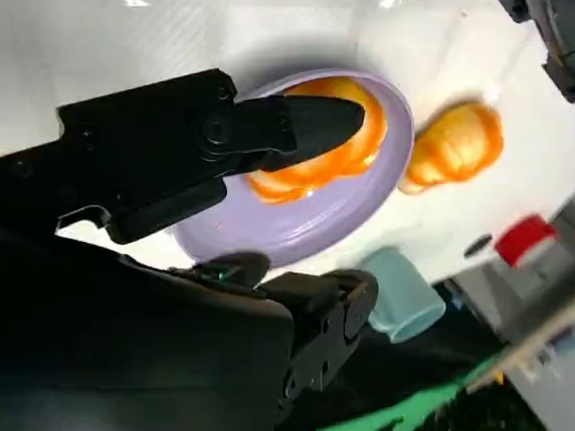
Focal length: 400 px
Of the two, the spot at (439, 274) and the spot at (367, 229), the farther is the spot at (439, 274).
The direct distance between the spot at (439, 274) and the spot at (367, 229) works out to 11.4 in.
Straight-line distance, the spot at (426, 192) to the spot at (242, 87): 10.5 in.
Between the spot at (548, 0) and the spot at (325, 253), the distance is 12.4 in.
